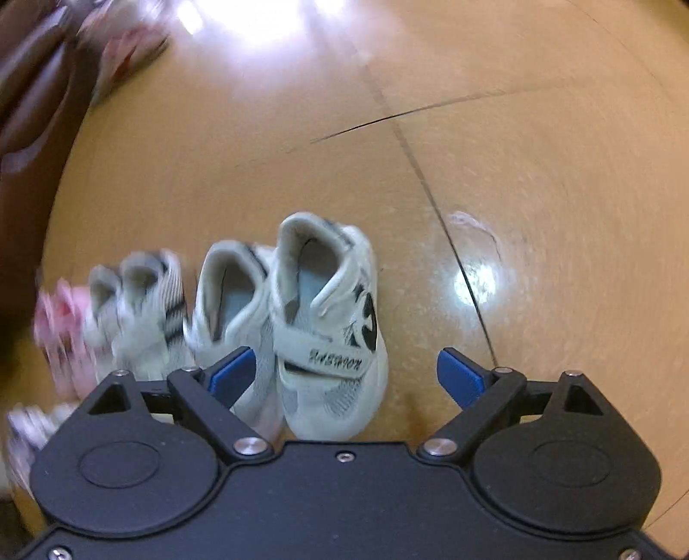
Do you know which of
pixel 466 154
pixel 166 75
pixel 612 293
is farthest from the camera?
pixel 166 75

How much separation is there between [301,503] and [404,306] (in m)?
0.217

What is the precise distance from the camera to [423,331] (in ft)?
0.795

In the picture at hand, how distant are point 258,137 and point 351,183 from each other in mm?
149

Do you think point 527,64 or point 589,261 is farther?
point 527,64

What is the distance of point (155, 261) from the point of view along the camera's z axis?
24.4 cm

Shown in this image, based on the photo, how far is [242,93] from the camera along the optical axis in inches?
15.52

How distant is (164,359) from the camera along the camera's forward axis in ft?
0.726

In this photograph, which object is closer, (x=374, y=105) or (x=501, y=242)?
(x=501, y=242)

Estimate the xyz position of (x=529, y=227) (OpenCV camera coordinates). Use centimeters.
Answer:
(15.7, -4.6, 24.5)

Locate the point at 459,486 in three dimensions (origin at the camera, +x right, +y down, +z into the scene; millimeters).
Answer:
(19, 36, 45)

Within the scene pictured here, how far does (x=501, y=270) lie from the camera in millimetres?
241

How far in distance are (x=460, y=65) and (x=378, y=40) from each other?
0.134 m

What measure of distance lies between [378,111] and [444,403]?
0.987 feet

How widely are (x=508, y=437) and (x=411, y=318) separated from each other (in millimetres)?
194

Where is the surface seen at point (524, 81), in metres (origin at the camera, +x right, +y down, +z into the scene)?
(0.216, -0.246, 0.294)

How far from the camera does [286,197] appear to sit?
12.26 inches

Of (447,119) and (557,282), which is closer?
(557,282)

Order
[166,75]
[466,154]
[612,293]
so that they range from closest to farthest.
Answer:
[612,293] < [466,154] < [166,75]

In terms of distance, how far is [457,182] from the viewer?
0.274 meters

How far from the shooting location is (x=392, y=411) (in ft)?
0.748

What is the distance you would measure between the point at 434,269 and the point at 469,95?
216mm

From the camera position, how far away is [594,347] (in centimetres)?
20.1
